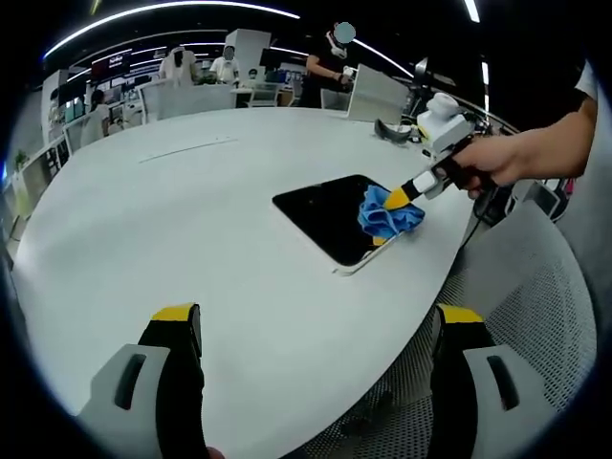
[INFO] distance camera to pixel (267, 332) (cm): 16.7
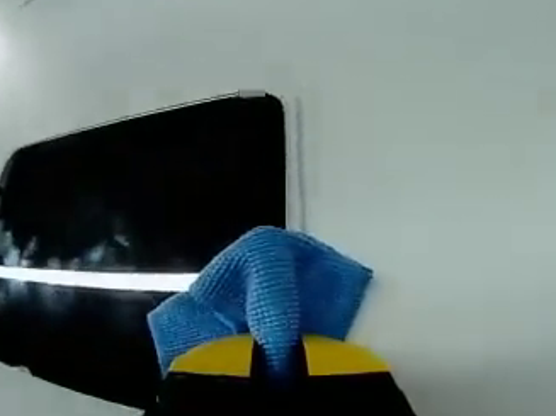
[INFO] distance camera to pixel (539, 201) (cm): 13.1
